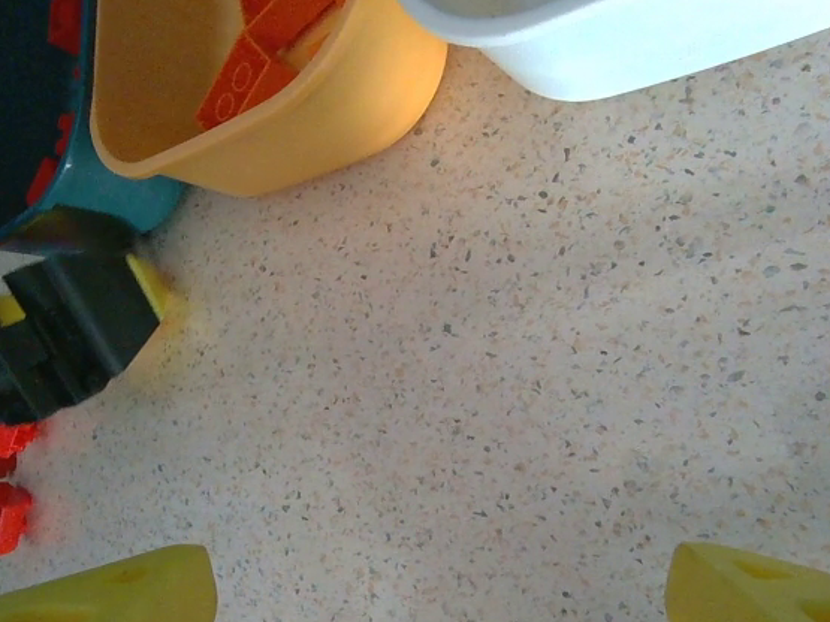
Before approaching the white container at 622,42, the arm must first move 48 millimetres to the right and 78 millimetres up.
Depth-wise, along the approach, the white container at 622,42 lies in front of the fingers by 102 millimetres.
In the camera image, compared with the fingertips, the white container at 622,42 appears higher.
